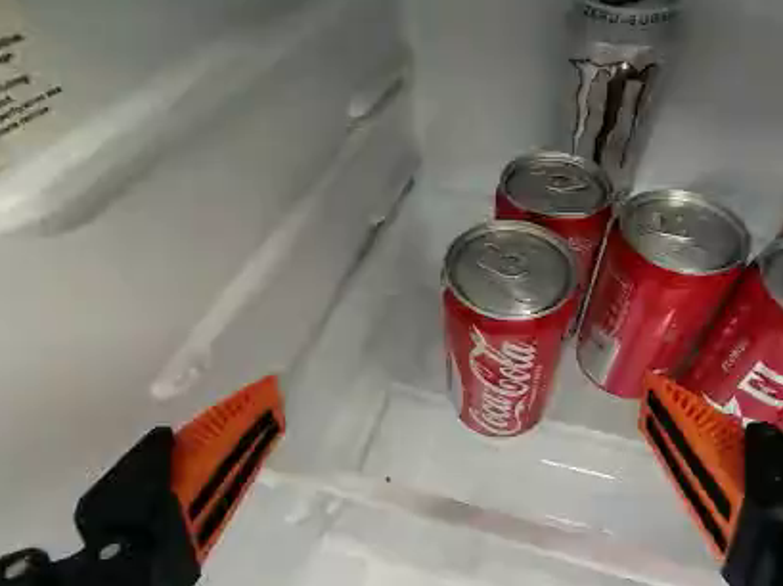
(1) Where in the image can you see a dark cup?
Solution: no dark cup visible
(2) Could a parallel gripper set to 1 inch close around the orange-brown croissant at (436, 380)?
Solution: no orange-brown croissant in view
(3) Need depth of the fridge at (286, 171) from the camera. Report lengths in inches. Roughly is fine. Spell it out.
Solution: nine inches
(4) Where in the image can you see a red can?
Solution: (506, 357)
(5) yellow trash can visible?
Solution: no
